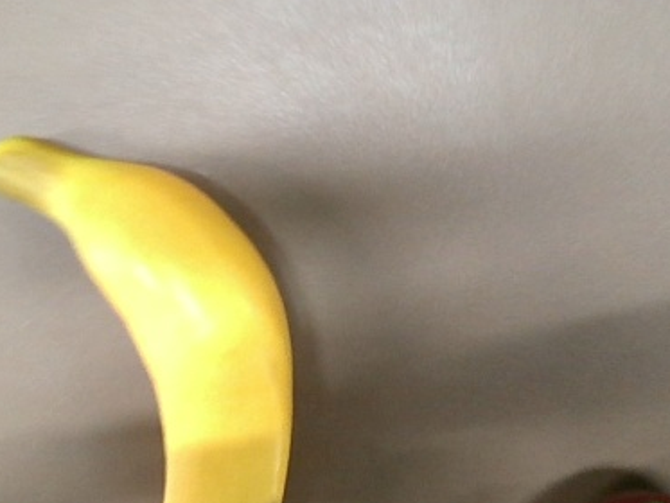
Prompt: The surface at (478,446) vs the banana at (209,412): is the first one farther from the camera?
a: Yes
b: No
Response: a: Yes

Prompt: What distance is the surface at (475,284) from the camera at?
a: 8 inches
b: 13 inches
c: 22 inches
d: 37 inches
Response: a: 8 inches

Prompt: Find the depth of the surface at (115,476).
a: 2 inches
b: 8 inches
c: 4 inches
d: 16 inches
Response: b: 8 inches

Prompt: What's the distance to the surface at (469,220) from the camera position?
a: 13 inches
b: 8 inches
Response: b: 8 inches

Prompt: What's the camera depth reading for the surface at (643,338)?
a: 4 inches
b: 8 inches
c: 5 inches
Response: b: 8 inches

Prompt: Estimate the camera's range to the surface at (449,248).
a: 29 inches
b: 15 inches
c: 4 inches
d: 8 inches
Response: d: 8 inches

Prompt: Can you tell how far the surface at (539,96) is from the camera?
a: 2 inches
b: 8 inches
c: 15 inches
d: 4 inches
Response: b: 8 inches

